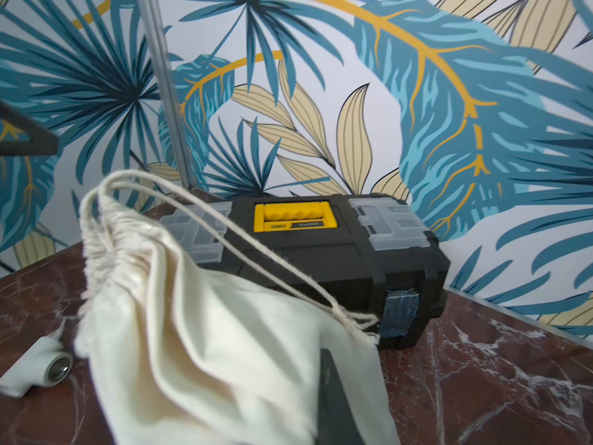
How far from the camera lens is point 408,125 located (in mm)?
456

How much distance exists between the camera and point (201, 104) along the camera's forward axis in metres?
0.713

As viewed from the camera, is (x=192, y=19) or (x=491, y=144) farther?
(x=192, y=19)

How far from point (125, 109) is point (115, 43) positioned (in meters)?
0.140

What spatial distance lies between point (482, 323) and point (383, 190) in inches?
11.75

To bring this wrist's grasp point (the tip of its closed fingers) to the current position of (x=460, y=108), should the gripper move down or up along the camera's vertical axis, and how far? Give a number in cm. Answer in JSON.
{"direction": "up", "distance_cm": 22.9}

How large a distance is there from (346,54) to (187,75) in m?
0.460

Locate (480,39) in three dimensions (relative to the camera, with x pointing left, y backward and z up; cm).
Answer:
(-27.8, -35.4, 25.7)

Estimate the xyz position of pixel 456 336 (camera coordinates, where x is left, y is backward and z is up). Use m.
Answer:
(-0.282, -0.423, -0.186)

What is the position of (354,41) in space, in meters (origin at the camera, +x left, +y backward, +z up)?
(-0.108, -0.445, 0.309)

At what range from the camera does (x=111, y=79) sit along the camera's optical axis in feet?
2.096

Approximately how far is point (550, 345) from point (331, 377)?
0.565 m

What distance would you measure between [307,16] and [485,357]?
0.646 meters

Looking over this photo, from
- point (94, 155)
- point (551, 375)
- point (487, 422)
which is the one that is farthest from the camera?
point (94, 155)

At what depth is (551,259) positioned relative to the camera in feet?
1.371

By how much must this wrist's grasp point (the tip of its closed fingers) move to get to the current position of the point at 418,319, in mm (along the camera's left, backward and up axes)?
(-166, -248, -78)

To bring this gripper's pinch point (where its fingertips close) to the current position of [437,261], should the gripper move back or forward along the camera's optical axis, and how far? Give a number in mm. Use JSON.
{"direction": "forward", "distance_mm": 220}

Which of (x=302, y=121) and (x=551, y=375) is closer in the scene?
(x=551, y=375)

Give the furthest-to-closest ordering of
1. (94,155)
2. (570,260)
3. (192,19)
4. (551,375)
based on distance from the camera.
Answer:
(94,155), (192,19), (570,260), (551,375)

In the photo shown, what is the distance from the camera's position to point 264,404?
65 mm

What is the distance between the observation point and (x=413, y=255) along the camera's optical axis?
0.317m

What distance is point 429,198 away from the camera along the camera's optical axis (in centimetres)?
49.0

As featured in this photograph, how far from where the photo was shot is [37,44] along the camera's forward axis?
52.2cm

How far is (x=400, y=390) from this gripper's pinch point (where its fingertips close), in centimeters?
35.0

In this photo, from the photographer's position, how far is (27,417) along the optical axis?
342 mm

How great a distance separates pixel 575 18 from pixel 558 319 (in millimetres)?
469
